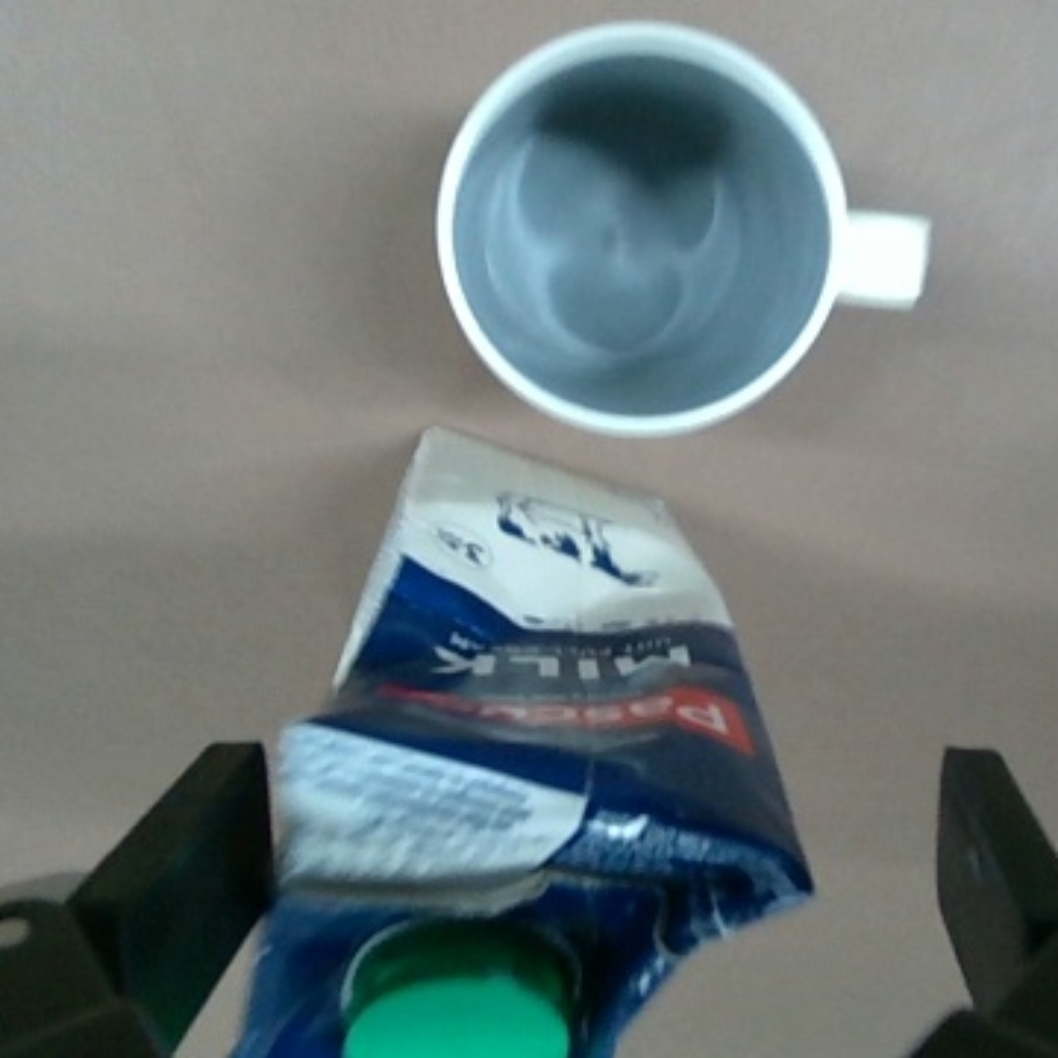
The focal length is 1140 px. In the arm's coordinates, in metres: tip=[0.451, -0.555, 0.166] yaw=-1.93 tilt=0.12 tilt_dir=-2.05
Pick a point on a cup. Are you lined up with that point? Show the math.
Cup: at (650, 233)
Spot straight below the gripper: (604, 822)
Offset right in the picture ≈ 0.024 m
Offset up in the picture ≈ 0.090 m
Picture right, in the arm's axes = (cos(yaw), sin(yaw)) = (cos(-1.93), sin(-1.93)) = (-0.352, -0.936)
Picture up, in the arm's axes = (-sin(yaw), cos(yaw)) = (0.936, -0.352)
Move = offset right × picture right + offset up × picture up = 0.024 × (-0.352, -0.936) + 0.090 × (0.936, -0.352) = (0.076, -0.054) m
New position = tip + move = (0.451, -0.555) + (0.076, -0.054) = (0.527, -0.609) m
Length of the move = √(0.076² + (-0.054)²) = 0.093 m
Lined up (within 0.02 m)? 0.093 ≥ 0.02, so no
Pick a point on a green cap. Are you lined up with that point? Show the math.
Green cap: at (454, 1003)
Spot straight below the gripper: (604, 822)
Offset right in the picture ≈ -0.020 m
Offset up in the picture ≈ -0.002 m
Picture right, in the arm's axes = (cos(yaw), sin(yaw)) = (cos(-1.93), sin(-1.93)) = (-0.352, -0.936)
Picture up, in the arm's axes = (-sin(yaw), cos(yaw)) = (0.936, -0.352)
Move = offset right × picture right + offset up × picture up = -0.020 × (-0.352, -0.936) + (-0.002) × (0.936, -0.352) = (0.005, 0.019) m
New position = tip + move = (0.451, -0.555) + (0.005, 0.019) = (0.456, -0.536) m
Length of the move = √(0.005² + 0.019²) = 0.01965 m
Lined up (within 0.02 m)? 0.01965 < 0.02, so yes
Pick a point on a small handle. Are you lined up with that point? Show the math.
Small handle: at (886, 245)
Spot straight below the gripper: (604, 822)
Offset right in the picture ≈ 0.068 m
Offset up in the picture ≈ 0.084 m
Picture right, in the arm's axes = (cos(yaw), sin(yaw)) = (cos(-1.93), sin(-1.93)) = (-0.352, -0.936)
Picture up, in the arm's axes = (-sin(yaw), cos(yaw)) = (0.936, -0.352)
Move = offset right × picture right + offset up × picture up = 0.068 × (-0.352, -0.936) + 0.084 × (0.936, -0.352) = (0.055, -0.093) m
New position = tip + move = (0.451, -0.555) + (0.055, -0.093) = (0.506, -0.648) m
Length of the move = √(0.055² + (-0.093)²) = 0.108 m
Lined up (within 0.02 m)? 0.108 ≥ 0.02, so no
